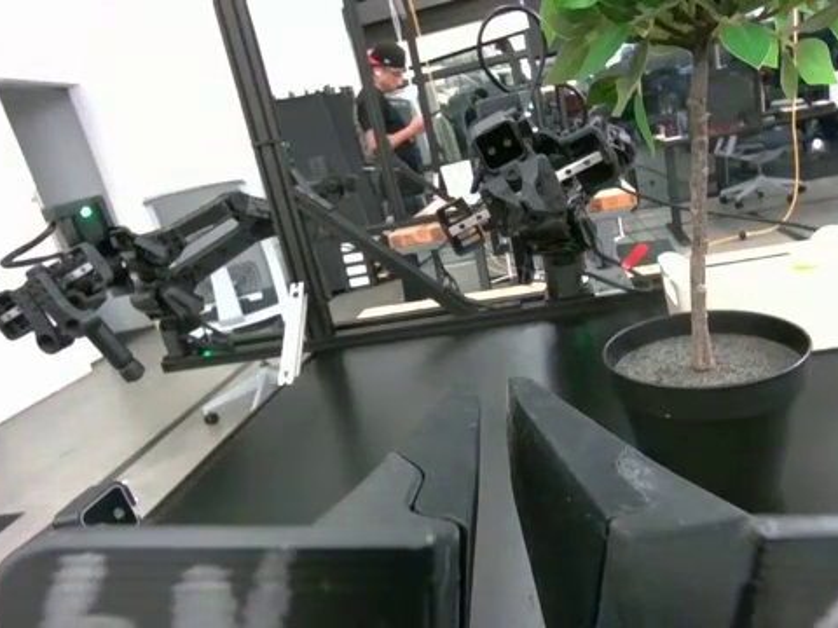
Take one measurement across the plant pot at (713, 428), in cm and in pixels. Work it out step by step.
True size: about 9.6 cm
Edge pixels: (616, 384), (787, 419)
Size in pixels = sqrt((787 - 616)^2 + (419 - 384)^2) = 175 px
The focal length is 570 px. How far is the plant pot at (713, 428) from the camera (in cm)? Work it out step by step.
Depth = focal length * true size / size in pixels = 570 * 9.6 / 175 = 31.3 cm
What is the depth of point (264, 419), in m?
0.638
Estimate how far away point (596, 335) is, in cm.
66.9
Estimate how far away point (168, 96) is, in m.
4.015
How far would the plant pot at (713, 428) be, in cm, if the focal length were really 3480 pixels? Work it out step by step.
Depth = focal length * true size / size in pixels = 3480 * 9.6 / 175 = 190.9 cm
